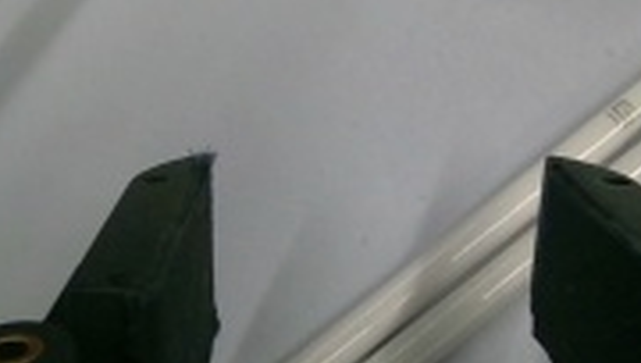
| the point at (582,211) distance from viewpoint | 8.6 cm |
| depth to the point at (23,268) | 13.0 cm |
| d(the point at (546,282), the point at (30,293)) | 8.3 cm |
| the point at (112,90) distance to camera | 14.6 cm |
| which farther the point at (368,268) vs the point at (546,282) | the point at (368,268) |
